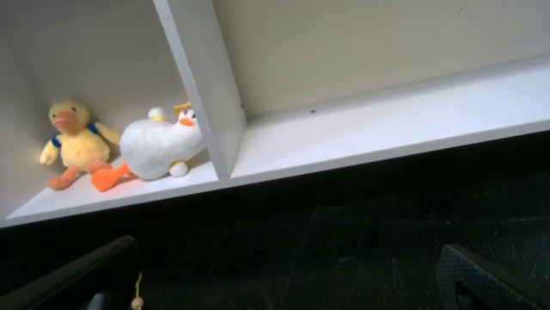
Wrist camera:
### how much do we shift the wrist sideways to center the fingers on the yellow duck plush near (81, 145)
Best guess: 29.5 cm to the left.

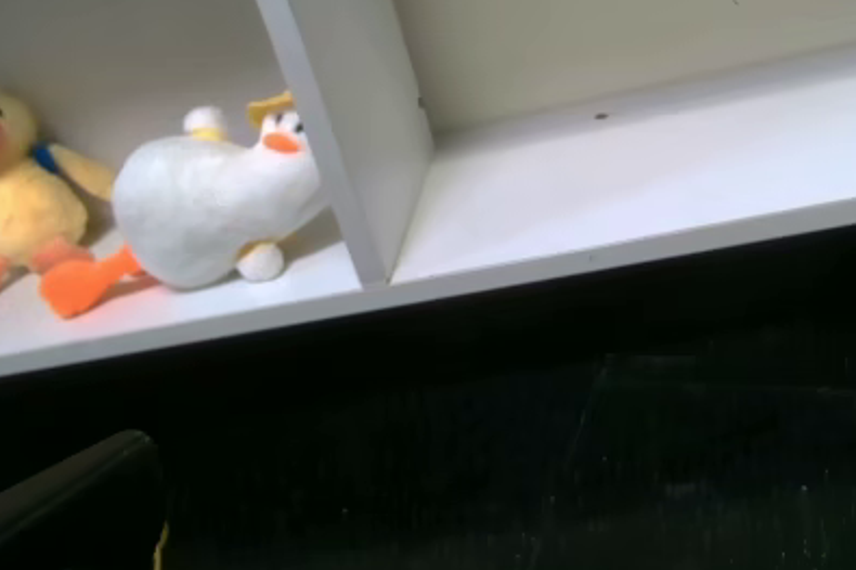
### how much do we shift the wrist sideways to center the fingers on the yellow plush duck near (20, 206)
Best guess: 29.3 cm to the left.

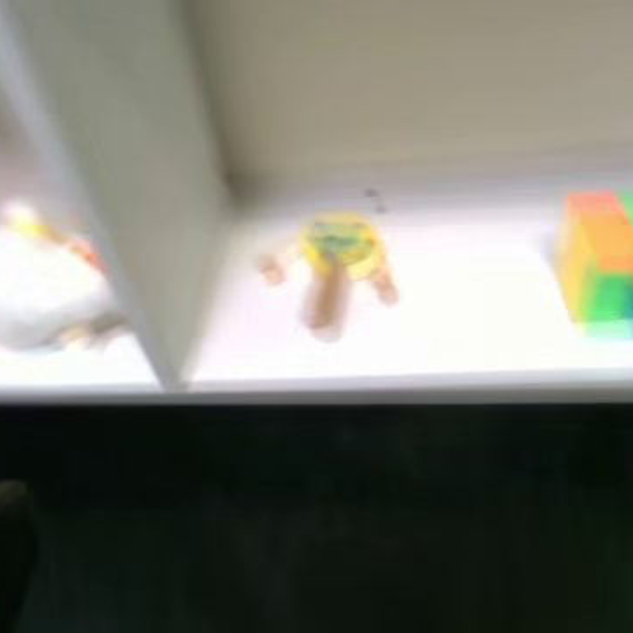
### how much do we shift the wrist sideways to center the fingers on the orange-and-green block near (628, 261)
Best guess: 15.5 cm to the right.

